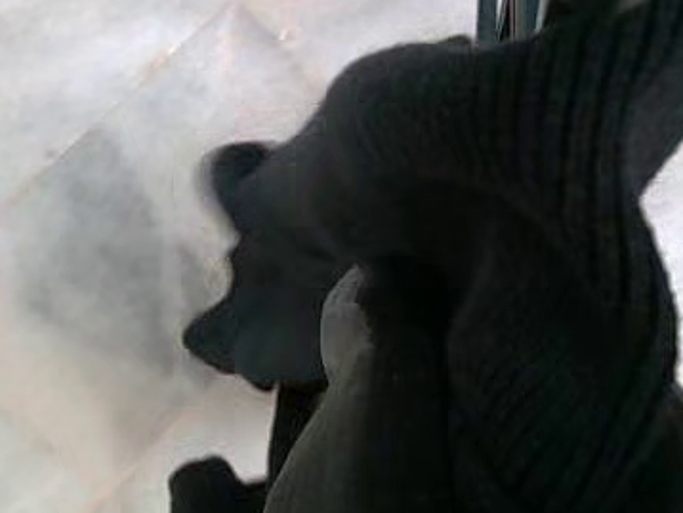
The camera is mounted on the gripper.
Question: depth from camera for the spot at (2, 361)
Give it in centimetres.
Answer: 70.7 centimetres.

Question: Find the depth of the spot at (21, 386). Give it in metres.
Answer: 0.708 metres.

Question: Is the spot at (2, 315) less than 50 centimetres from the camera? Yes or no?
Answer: No.

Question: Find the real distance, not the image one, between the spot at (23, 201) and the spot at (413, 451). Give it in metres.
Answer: 0.717 metres.

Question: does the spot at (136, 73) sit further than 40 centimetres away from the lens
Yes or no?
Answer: Yes.

